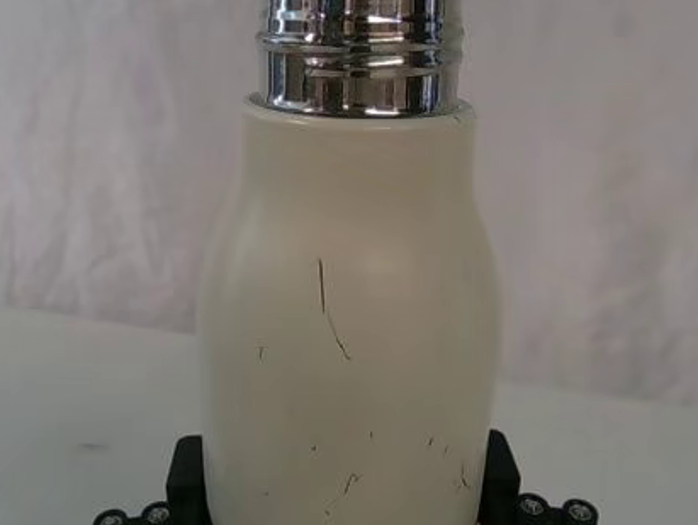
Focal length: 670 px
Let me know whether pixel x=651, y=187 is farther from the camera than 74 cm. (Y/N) N.
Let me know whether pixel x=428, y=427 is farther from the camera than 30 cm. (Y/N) N.
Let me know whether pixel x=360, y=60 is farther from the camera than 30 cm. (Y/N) N.
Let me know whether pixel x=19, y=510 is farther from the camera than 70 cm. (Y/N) N.
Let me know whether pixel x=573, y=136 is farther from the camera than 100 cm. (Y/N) N.
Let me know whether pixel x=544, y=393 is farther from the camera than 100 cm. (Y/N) N.
